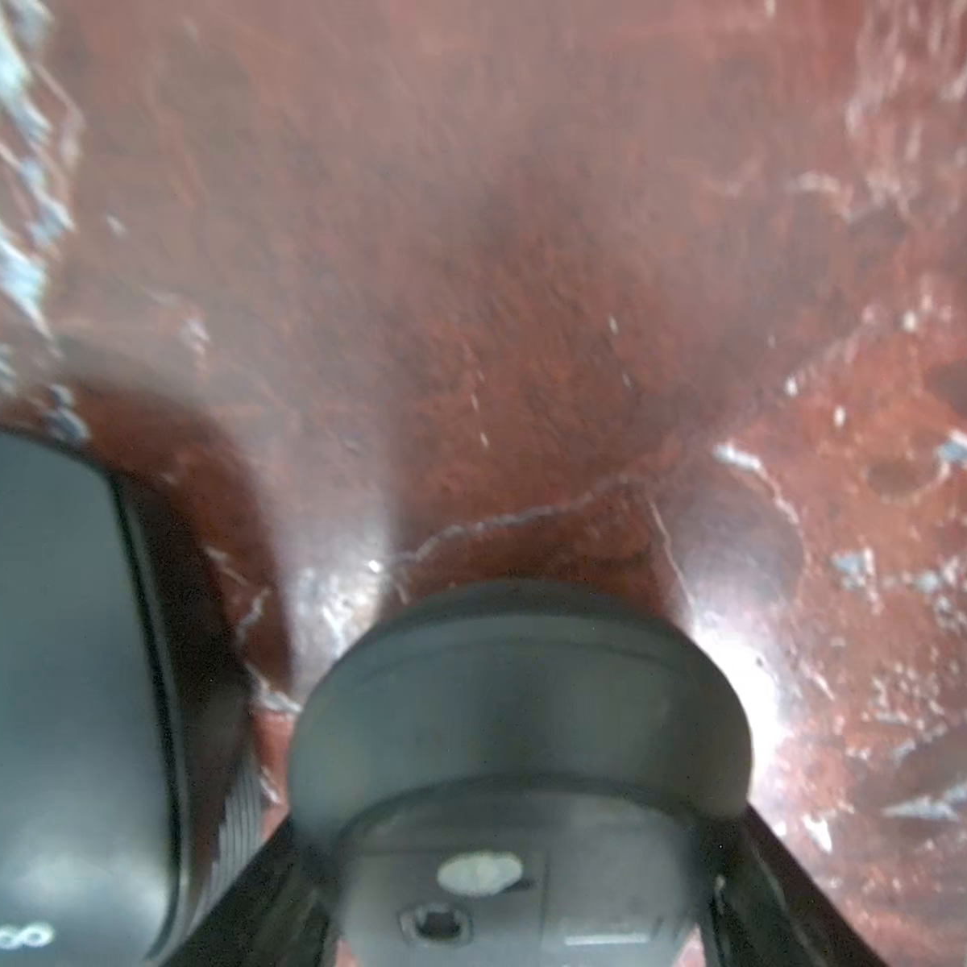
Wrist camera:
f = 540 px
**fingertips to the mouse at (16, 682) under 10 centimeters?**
yes

